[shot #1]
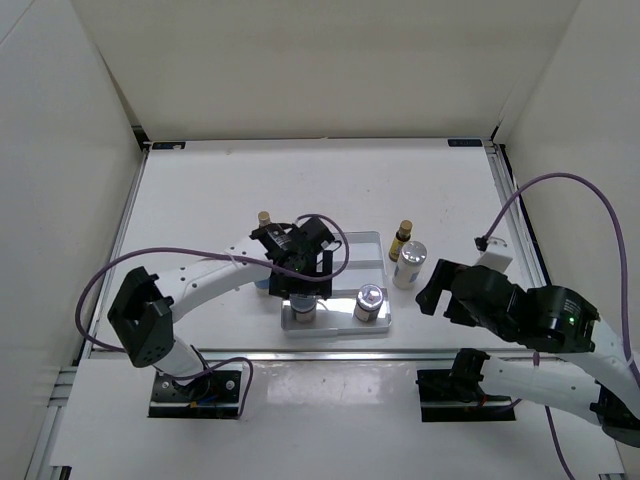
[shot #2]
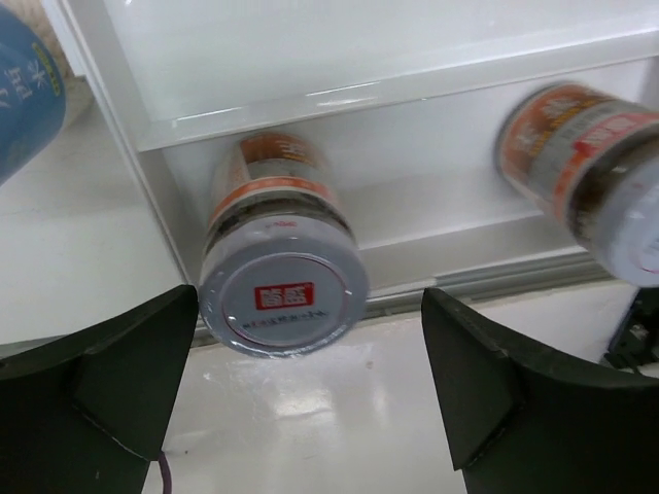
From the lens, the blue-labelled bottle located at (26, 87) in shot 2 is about 0.131 m away.
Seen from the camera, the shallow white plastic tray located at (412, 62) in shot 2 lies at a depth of 0.193 m.
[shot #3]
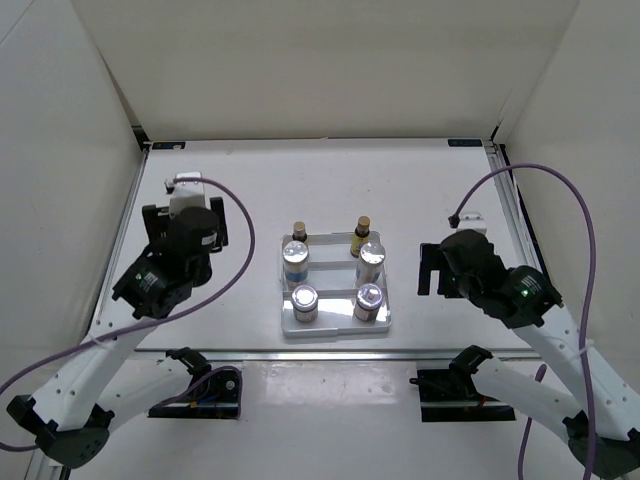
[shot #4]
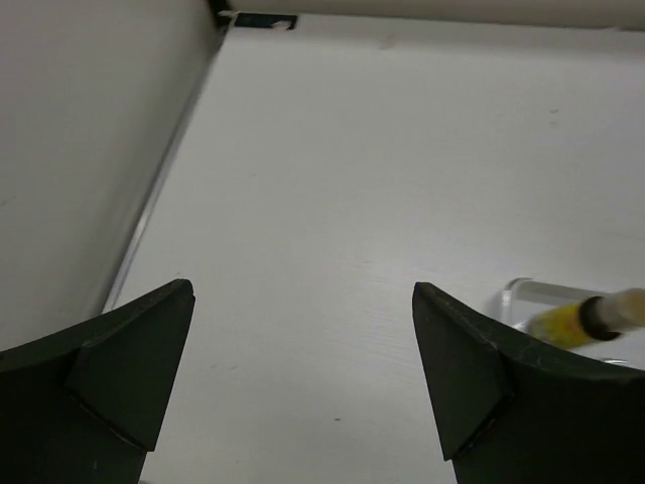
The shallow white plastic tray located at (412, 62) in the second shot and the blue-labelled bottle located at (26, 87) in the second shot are 0.158 m apart.
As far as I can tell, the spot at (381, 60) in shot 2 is 0.191 m from the camera.
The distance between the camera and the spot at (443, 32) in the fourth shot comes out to 0.584 m.
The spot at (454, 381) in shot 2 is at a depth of 0.111 m.
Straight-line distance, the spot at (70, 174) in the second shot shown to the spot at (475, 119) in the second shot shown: 0.216 m.
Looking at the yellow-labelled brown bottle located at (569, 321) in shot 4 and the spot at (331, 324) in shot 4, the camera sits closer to the yellow-labelled brown bottle located at (569, 321) in shot 4.
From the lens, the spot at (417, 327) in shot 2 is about 0.308 m away.
